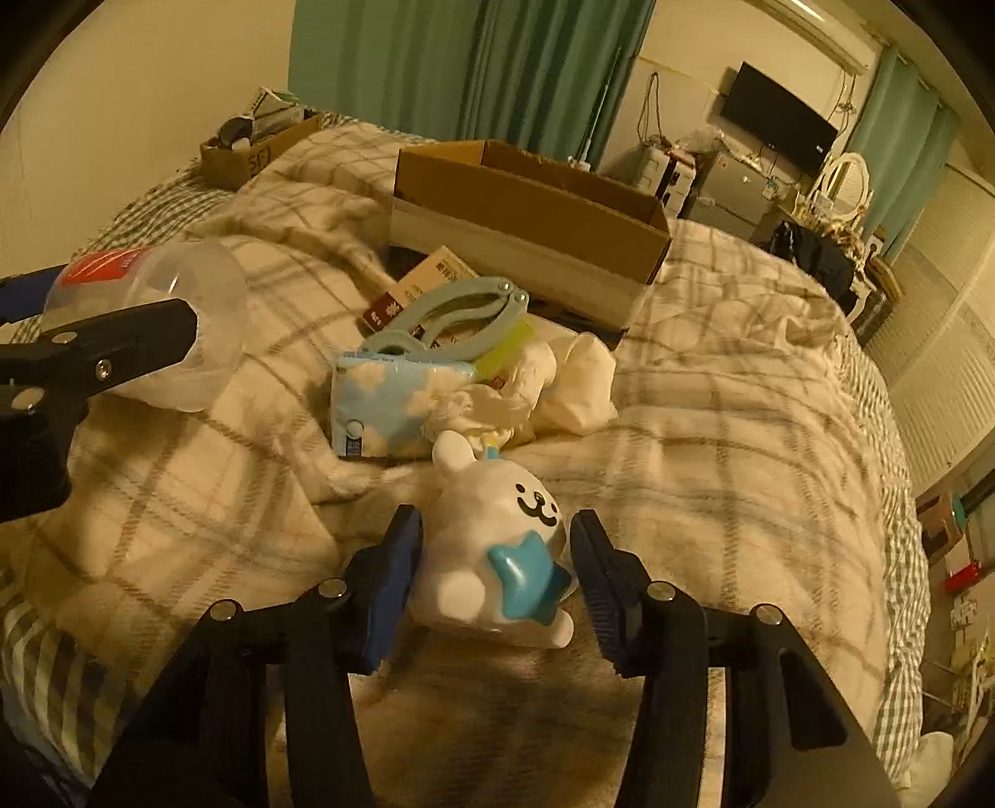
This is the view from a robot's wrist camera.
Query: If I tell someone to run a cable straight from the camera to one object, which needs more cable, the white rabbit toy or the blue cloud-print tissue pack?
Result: The blue cloud-print tissue pack.
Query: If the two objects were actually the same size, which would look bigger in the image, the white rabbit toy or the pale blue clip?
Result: The white rabbit toy.
